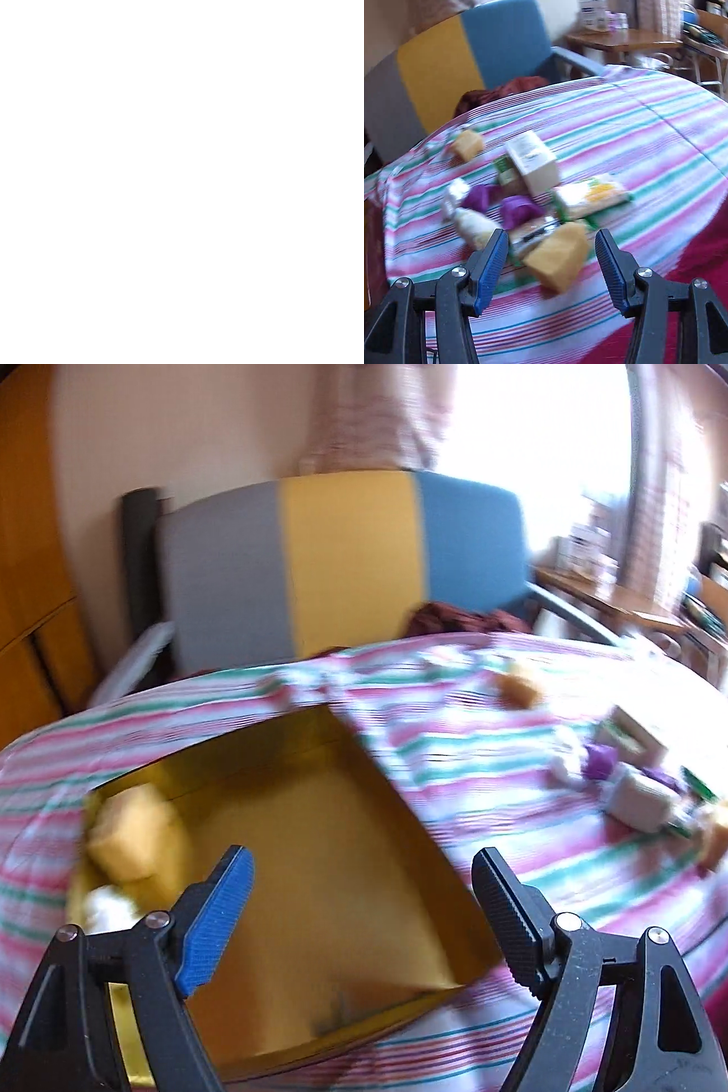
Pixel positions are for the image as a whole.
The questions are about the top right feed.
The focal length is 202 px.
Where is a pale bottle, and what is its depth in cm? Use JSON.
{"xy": [474, 228], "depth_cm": 22.2}
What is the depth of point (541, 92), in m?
0.515
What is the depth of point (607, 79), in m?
0.538
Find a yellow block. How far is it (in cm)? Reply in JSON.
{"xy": [556, 254], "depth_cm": 18.0}
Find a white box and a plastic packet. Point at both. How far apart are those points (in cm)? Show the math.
White box: at (533, 163), depth ~ 28.5 cm
Plastic packet: at (592, 199), depth ~ 24.1 cm
Gap in the image plane ~ 8.9 cm
Depth gap = 28.5 - 24.1 = 4.4 cm
Total distance = sqrt(gap in the image plane**2 + depth gap**2) = sqrt(8.9**2 + 4.4**2) = 9.9 cm
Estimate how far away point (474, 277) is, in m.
0.073
